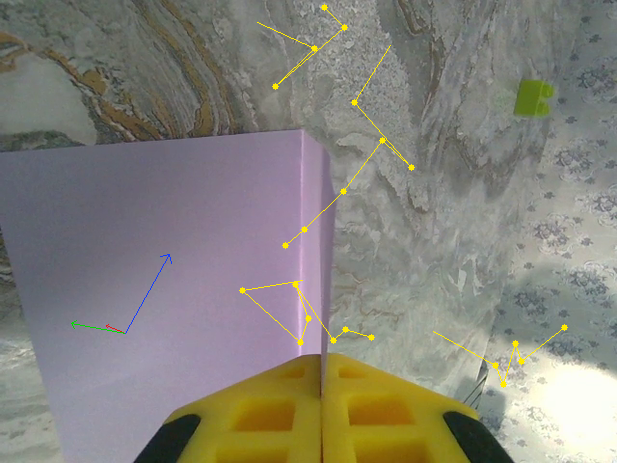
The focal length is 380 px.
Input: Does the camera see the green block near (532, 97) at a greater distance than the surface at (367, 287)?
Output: Yes.
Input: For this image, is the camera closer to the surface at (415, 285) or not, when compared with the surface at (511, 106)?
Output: Yes.
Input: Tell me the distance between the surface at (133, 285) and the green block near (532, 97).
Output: It's about 0.378 meters.
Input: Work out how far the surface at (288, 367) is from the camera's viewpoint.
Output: 0.082 meters or so.
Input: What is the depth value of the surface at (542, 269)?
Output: 0.598 meters or so.
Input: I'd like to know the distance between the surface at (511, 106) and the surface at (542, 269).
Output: roughly 0.352 meters
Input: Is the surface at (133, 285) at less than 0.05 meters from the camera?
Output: No.
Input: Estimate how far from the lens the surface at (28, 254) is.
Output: That's 0.089 meters.
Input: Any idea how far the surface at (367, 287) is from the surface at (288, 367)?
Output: Looks like 0.148 meters.
